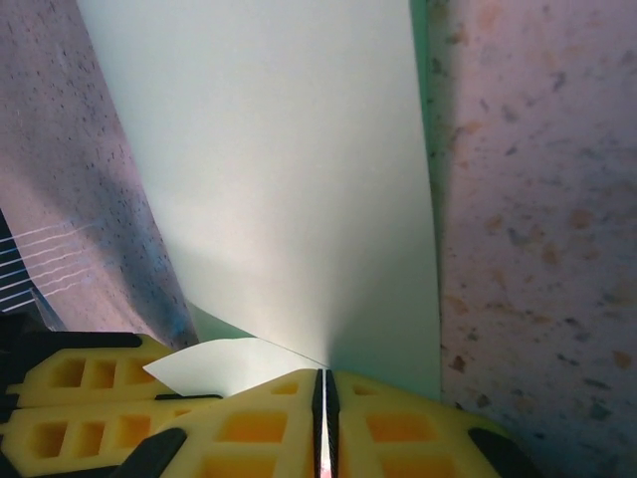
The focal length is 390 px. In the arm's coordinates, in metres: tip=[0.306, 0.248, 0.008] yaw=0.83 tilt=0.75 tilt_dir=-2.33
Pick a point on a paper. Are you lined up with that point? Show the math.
Paper: pixel (271, 115)
Where the gripper would land if it went straight down: (332, 381)
Offset right in the image ≈ -0.014 m
Offset up in the image ≈ 0.061 m
Image right, in the arm's axes = (cos(yaw), sin(yaw)) = (cos(0.83), sin(0.83)) = (0.675, 0.738)
Image up, in the arm's axes = (-sin(yaw), cos(yaw)) = (-0.738, 0.675)
Move = offset right * image right + offset up * image up = -0.014 * (0.675, 0.738) + 0.061 * (-0.738, 0.675) = (-0.054, 0.031) m
New position = tip + move = (0.306, 0.248) + (-0.054, 0.031) = (0.252, 0.279) m
Length of the move = sqrt((-0.054)^2 + 0.031^2) = 0.062 m
Lined up (within 0.02 m)? 0.062 >= 0.02, so no
